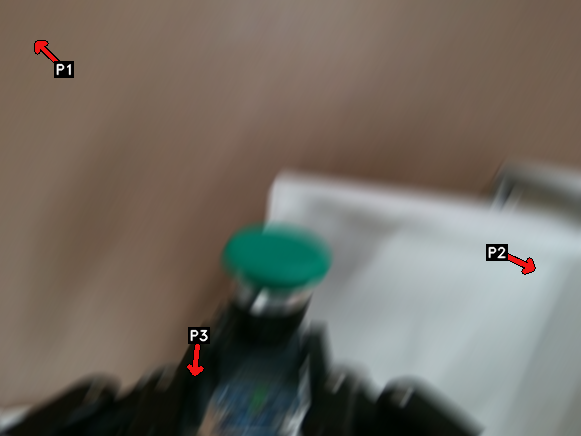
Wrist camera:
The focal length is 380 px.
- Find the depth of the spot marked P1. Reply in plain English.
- Its depth is about 25.7 cm.
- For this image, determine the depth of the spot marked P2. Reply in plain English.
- I'd estimate 21.0 cm.
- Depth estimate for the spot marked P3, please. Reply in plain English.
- Looks like 12.4 cm.
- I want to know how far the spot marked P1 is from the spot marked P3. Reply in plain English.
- I get 25.9 cm.
